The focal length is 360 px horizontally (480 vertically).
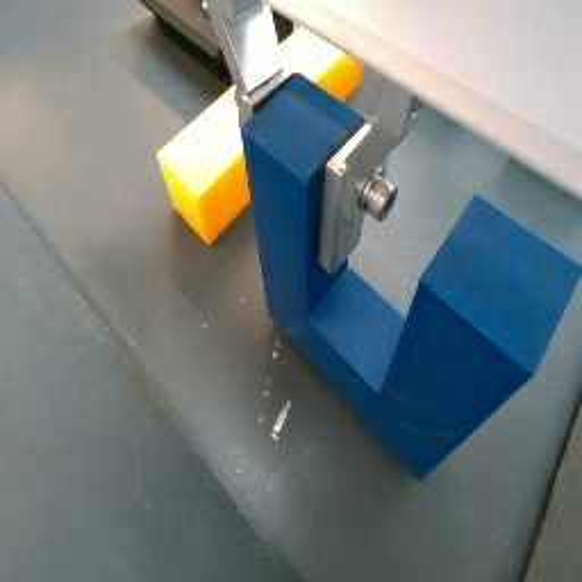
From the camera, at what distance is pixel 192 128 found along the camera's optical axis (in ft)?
0.710

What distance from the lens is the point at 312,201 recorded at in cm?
11.8

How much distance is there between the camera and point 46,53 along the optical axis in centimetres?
30.7

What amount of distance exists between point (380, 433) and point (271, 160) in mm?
111

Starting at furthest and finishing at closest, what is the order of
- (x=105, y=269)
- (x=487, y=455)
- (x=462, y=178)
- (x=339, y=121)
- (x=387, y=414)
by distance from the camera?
(x=462, y=178)
(x=105, y=269)
(x=487, y=455)
(x=387, y=414)
(x=339, y=121)

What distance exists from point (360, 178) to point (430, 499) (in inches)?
5.08

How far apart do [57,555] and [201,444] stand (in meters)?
0.075

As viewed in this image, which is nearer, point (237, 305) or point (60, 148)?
point (237, 305)

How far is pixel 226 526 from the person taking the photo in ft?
0.501

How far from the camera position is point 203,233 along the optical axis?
0.222 meters

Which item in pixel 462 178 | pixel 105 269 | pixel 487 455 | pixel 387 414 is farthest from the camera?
pixel 462 178

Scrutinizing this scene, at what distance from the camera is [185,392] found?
193 millimetres

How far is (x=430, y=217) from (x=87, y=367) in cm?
21.5

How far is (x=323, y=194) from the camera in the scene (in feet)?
0.395

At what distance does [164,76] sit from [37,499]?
0.836 feet

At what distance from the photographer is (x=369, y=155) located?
109mm

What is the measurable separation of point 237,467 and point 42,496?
8.3 cm

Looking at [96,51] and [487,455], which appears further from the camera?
[96,51]

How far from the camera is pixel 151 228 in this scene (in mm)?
235

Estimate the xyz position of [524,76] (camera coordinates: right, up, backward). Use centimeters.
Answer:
(3.9, 2.6, -5.7)

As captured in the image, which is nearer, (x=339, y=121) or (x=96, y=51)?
(x=339, y=121)

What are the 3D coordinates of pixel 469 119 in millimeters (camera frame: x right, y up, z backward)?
(35, 25, -67)

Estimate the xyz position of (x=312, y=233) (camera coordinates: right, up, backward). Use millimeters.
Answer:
(10, 16, -128)
